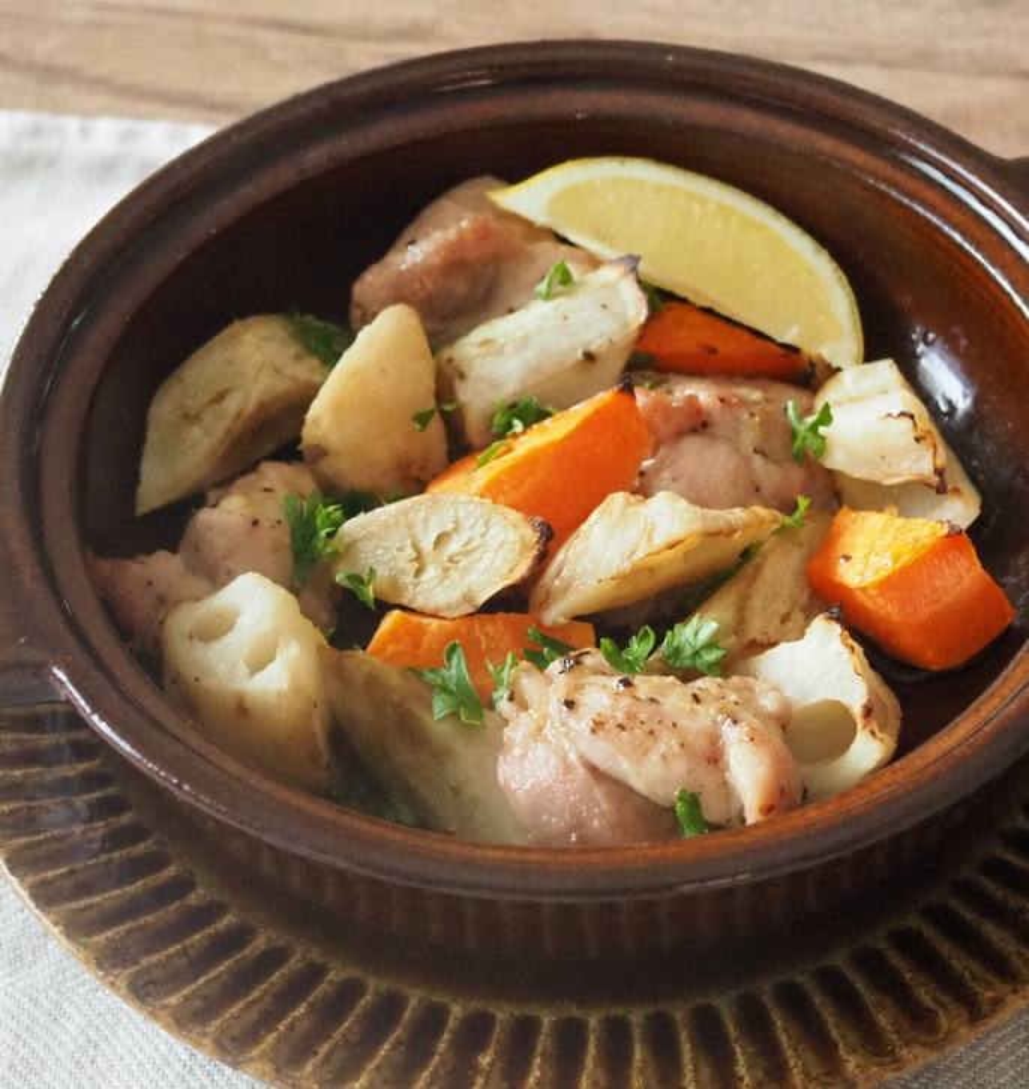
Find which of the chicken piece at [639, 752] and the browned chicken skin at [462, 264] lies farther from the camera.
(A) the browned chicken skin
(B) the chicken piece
A
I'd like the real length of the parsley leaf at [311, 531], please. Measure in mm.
18 millimeters
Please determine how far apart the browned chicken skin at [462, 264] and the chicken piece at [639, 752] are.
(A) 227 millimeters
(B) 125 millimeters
B
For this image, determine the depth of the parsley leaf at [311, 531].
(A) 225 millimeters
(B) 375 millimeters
B
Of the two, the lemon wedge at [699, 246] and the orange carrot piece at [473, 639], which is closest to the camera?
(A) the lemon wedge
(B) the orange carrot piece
B
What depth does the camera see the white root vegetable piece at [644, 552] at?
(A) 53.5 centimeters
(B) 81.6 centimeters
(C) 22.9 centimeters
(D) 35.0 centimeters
D
